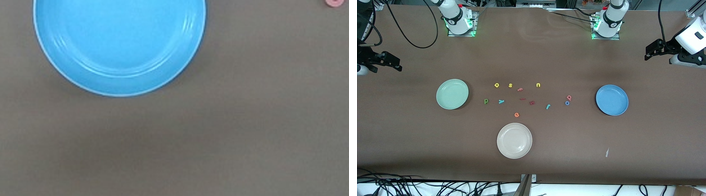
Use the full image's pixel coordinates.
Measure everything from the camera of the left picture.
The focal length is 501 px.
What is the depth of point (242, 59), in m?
0.611
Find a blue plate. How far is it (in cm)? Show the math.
Position in the image: (120, 10)
Endpoints: (32, 10), (206, 10)
Span in the image = 206 - 32 = 174 px
Actual span: about 19.9 cm
Distance = focal length * actual span / span in the image = 501 * 19.9 / 174 = 57.3 cm
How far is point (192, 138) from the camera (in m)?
0.627
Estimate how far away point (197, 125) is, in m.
0.624
